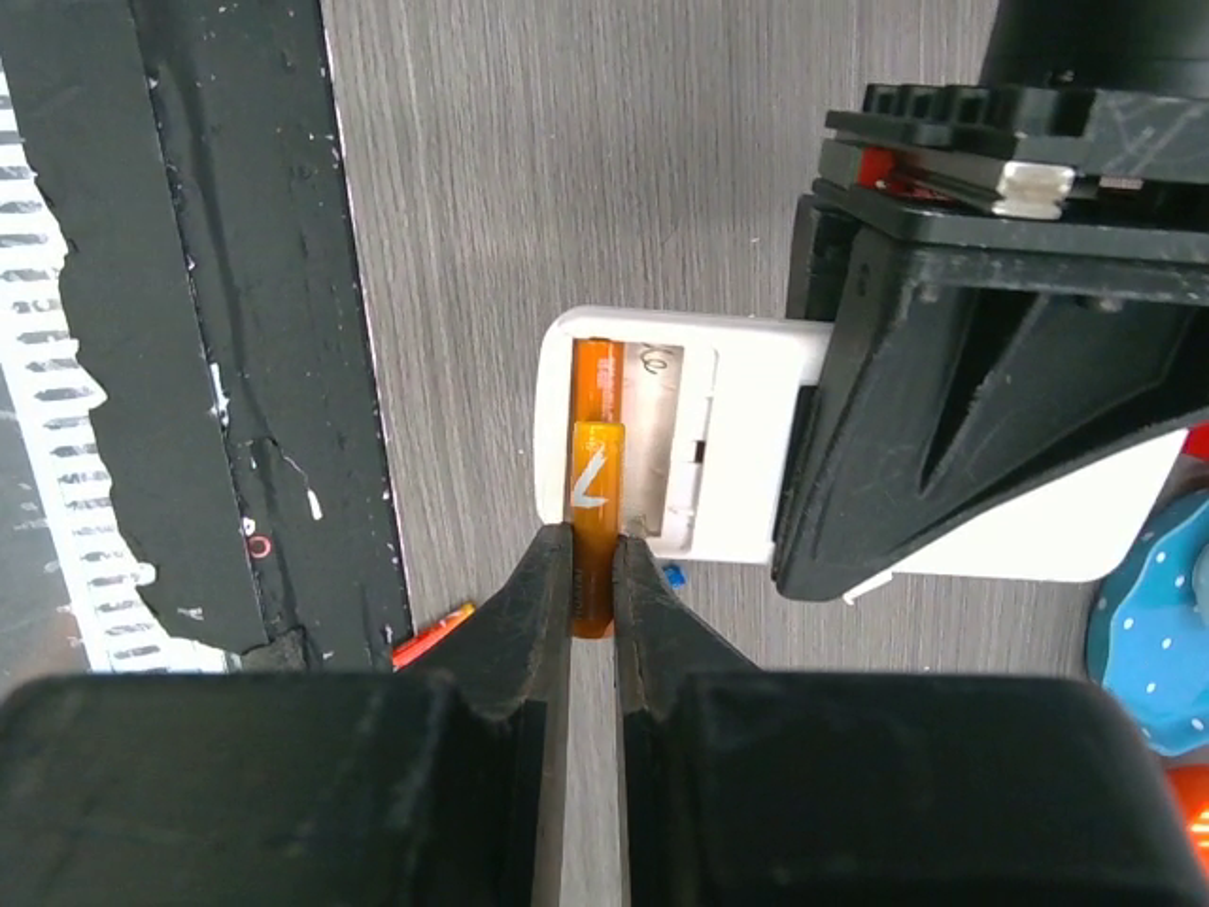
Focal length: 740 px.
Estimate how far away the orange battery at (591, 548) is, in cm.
14.0
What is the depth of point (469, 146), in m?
0.29
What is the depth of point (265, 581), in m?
0.31
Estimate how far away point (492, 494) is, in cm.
33.3
